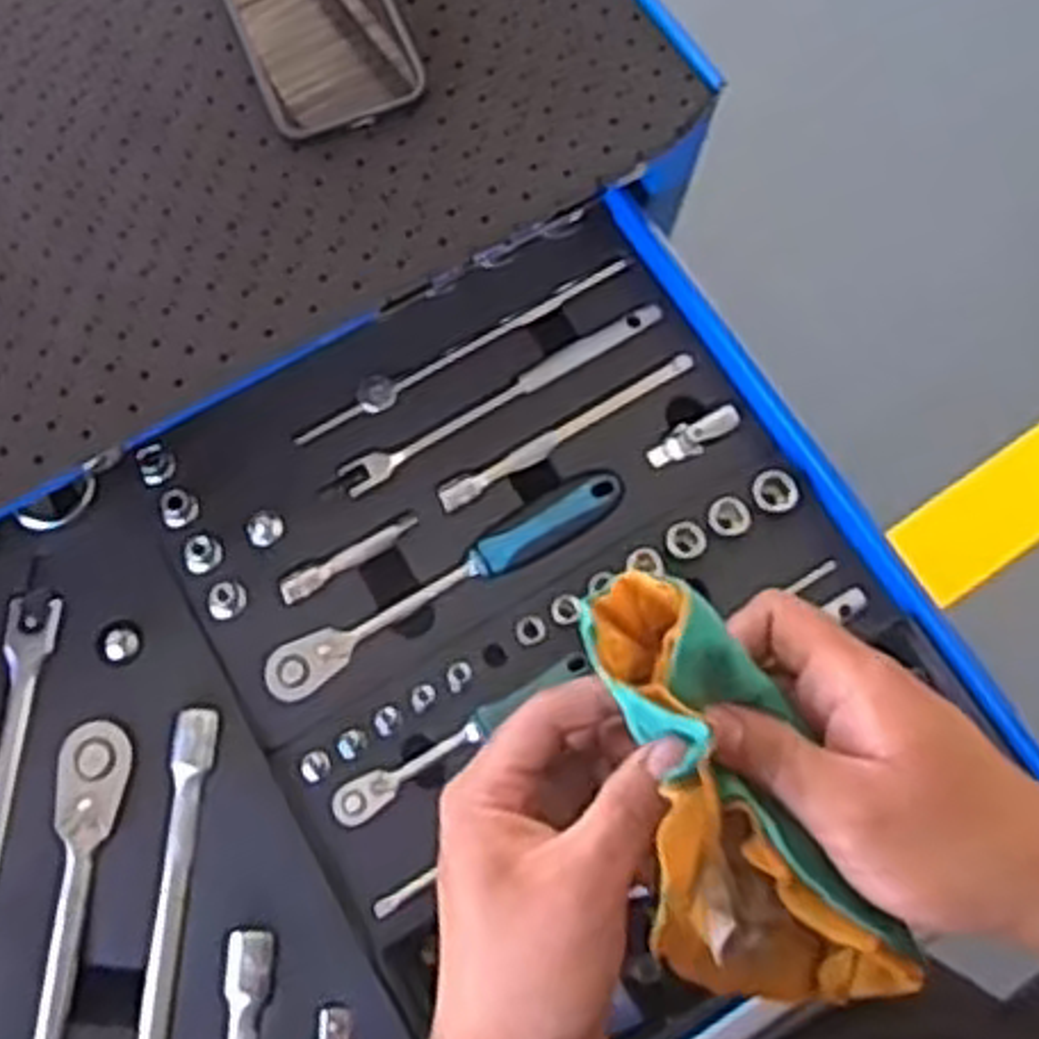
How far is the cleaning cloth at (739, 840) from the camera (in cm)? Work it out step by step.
Endpoints: (610, 578), (832, 1005)
True size: about 16.1 cm
Apparent size = sqrt((832 - 610)^2 + (1005 - 578)^2) = 481 px
Focal length: about 1280 px
Depth = focal length * true size / apparent size = 1280 * 16.1 / 481 = 42.8 cm
